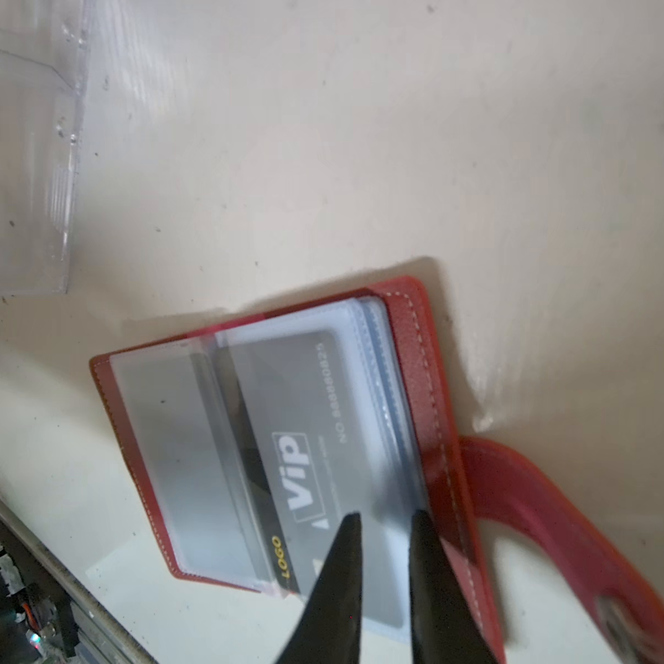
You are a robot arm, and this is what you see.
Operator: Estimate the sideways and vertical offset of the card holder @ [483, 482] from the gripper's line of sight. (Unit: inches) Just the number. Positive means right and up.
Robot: [+1.0, +0.5]
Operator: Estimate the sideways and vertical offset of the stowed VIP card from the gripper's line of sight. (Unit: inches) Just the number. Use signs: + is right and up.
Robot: [-1.1, +1.0]
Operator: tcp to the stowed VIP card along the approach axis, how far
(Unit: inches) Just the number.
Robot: 1.1
